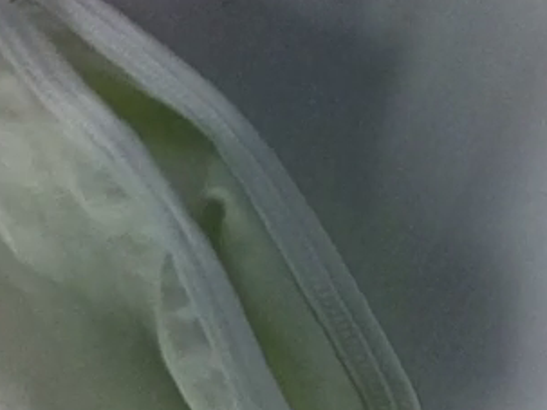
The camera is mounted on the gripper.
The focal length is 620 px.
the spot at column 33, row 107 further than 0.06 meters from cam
yes
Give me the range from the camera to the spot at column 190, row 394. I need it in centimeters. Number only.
10.9
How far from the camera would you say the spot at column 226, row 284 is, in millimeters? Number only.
107
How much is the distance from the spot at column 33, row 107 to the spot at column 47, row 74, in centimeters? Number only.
0.7
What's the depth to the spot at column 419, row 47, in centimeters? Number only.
13.0
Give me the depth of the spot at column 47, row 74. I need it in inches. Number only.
4.6
